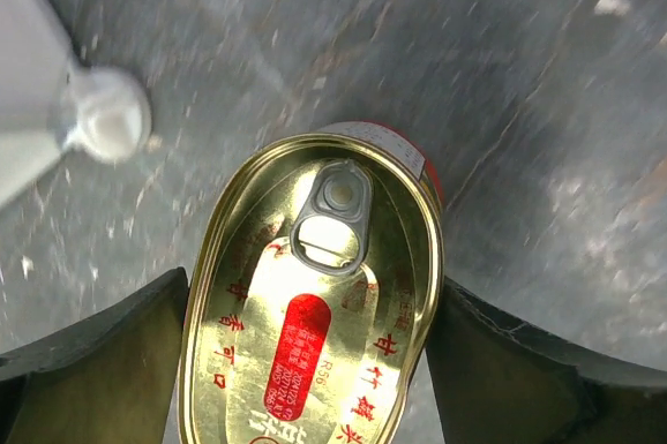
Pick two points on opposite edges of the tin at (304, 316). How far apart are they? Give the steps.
Physical size ≈ 7.0 cm
Opposite edges: (190, 296), (424, 337)
Size in the image = √((424 - 190)² + (337 - 296)²) = 238 px
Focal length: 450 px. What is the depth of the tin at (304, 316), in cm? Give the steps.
Depth = focal length · physical size / size in the image = 450 · 7.0 / 238 = 13.2 cm
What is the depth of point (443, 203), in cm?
15.2
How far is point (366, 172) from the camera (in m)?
0.12
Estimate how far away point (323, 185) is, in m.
0.12
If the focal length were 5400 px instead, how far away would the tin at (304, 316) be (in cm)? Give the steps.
Depth = focal length · physical size / size in the image = 5400 · 7.0 / 238 = 158.8 cm
